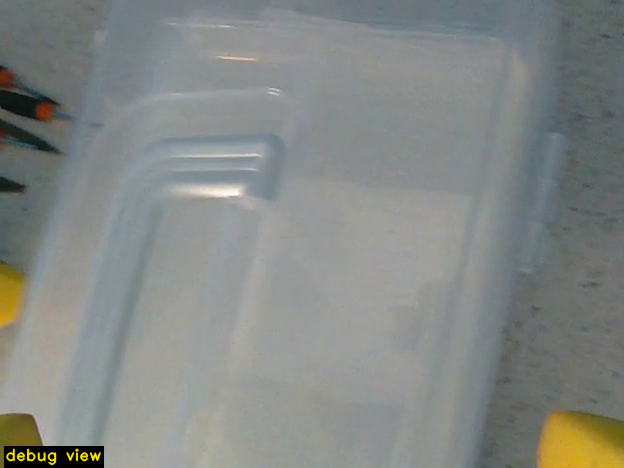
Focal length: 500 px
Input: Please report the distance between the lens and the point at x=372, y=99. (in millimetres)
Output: about 269 millimetres
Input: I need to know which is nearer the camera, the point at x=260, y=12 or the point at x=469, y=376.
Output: the point at x=469, y=376
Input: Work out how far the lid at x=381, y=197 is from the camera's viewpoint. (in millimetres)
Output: about 257 millimetres
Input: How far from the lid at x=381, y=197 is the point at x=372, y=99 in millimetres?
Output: about 54 millimetres
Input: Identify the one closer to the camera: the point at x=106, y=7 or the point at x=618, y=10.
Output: the point at x=618, y=10
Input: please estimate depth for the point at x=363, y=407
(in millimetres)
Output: about 241 millimetres
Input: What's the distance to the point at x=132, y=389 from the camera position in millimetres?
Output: about 271 millimetres
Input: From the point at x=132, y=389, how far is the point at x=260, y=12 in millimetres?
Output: about 229 millimetres
